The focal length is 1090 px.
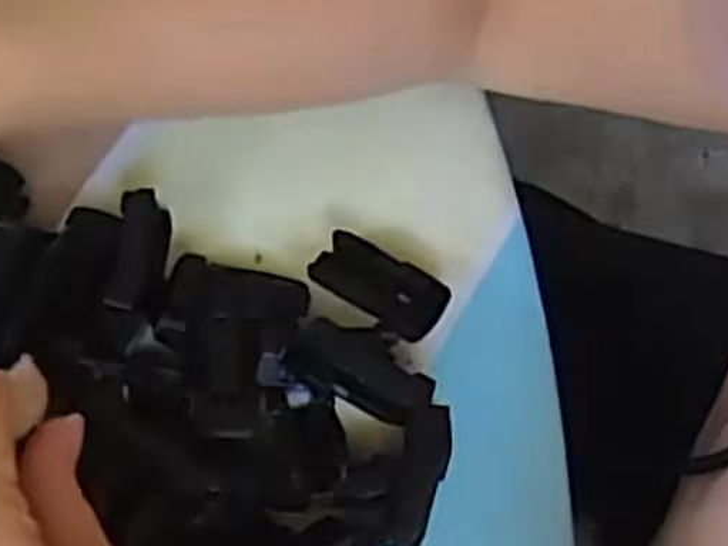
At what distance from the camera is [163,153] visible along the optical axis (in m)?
0.39

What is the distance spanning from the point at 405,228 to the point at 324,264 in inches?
1.36

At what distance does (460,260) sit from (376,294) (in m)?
0.03

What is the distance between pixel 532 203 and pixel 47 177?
1.204 ft

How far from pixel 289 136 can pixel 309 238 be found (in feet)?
0.14

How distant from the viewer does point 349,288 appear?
363 mm

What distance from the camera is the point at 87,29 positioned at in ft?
0.97

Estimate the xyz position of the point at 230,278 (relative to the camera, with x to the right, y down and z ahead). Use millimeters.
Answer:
(-45, 2, 365)

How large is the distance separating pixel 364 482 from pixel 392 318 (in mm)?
58

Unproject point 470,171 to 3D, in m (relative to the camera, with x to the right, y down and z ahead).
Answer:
(0.038, -0.036, 0.390)

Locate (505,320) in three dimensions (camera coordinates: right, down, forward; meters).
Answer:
(0.048, 0.016, 0.367)

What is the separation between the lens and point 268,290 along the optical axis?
0.37 metres

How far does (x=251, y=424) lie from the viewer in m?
0.33

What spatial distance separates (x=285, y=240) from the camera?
381 millimetres

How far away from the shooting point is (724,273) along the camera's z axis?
66.2 centimetres

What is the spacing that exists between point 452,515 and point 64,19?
0.19 meters

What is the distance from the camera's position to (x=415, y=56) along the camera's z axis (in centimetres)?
34.4

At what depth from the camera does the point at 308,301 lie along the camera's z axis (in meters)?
0.36
